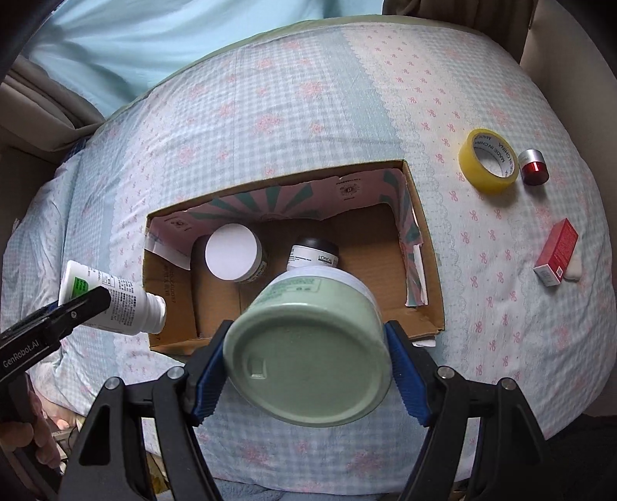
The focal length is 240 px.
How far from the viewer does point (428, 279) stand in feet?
0.641

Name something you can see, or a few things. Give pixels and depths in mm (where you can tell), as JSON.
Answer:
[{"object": "pale green jar", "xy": [309, 347], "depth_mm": 79}, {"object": "checked bedspread", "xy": [309, 126], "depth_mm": 348}, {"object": "red carton", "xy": [557, 252]}, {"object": "white-lidded jar", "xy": [233, 252], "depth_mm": 272}, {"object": "small red jar", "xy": [534, 168]}, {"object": "small black-lidded jar", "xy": [314, 254], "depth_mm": 258}]

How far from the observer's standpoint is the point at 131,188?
0.420m

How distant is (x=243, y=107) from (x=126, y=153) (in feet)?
1.208

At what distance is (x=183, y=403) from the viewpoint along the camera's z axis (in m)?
0.059

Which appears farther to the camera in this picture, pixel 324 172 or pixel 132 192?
pixel 132 192

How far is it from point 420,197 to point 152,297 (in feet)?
1.150

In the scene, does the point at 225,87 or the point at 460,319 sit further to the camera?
the point at 225,87

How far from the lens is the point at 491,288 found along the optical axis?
25.3 centimetres

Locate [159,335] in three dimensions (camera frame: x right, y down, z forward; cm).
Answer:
(-18.6, 10.3, 24.0)

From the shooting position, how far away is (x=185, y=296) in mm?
306

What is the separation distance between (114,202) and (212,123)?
1.023 ft

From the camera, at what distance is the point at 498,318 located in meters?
0.239

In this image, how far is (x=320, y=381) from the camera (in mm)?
82

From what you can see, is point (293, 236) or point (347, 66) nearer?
point (293, 236)

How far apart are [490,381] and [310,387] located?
1.029 ft

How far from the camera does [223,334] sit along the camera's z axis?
0.322 feet

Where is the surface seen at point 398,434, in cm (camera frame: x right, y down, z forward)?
(12.2, 24.7, 23.2)
